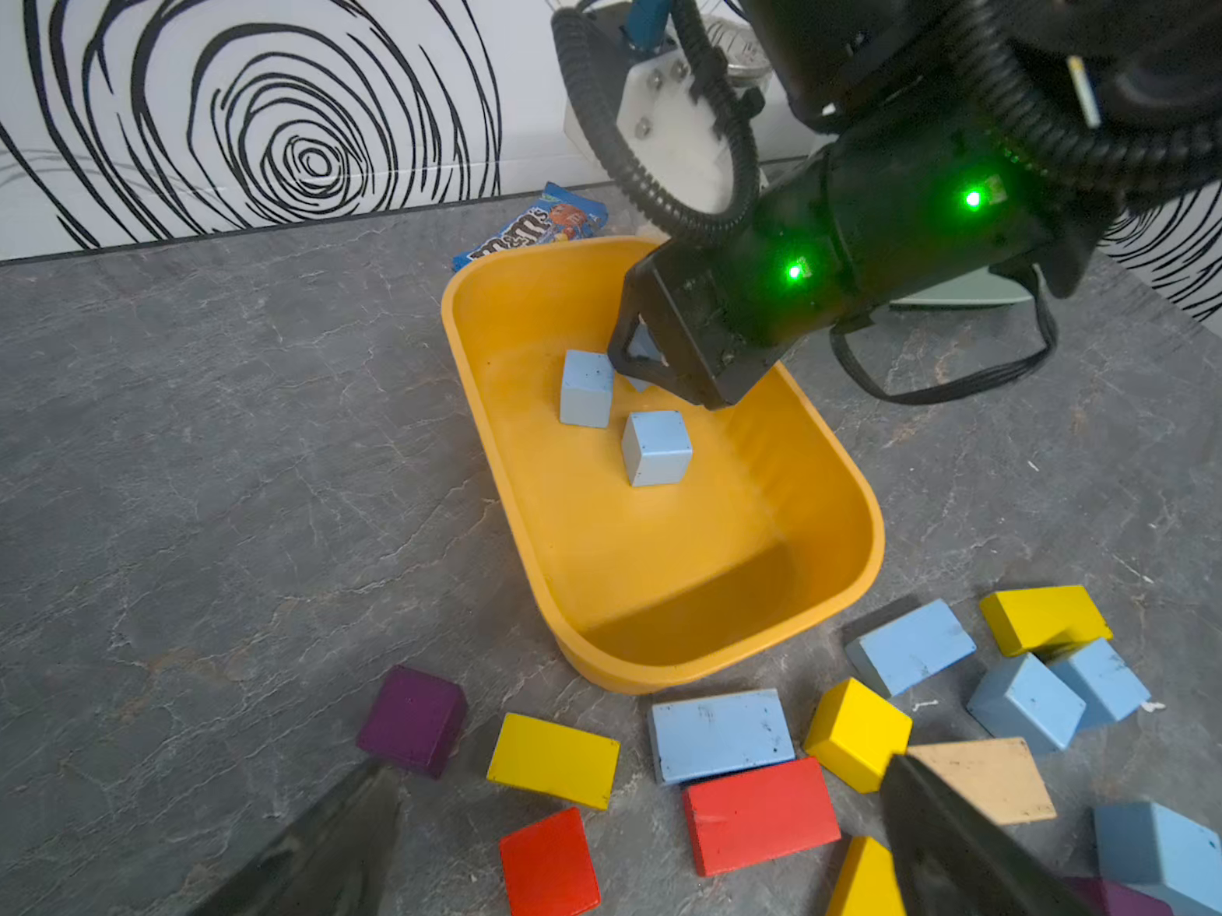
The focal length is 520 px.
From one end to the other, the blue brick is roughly 2.4 inches.
